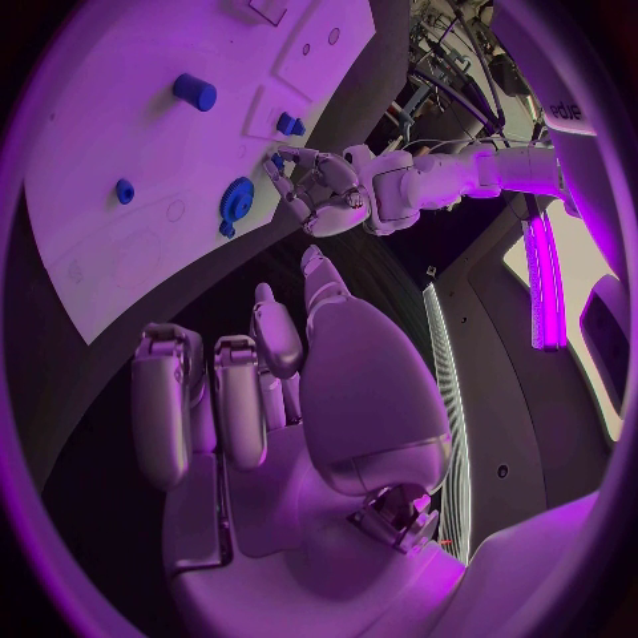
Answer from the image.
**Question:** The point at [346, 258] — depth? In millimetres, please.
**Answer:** Depth: 1470 millimetres.

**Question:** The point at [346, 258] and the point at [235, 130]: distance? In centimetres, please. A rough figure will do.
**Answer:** Somewhere around 139 centimetres.

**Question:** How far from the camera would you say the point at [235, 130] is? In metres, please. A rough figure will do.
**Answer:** I'd say 0.15 metres.

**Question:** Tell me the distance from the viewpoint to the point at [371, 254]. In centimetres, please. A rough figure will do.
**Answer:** Depth: 190 centimetres.

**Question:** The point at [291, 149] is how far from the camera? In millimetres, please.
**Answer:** It's about 220 millimetres away.

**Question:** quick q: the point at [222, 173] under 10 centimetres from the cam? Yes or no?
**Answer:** No.

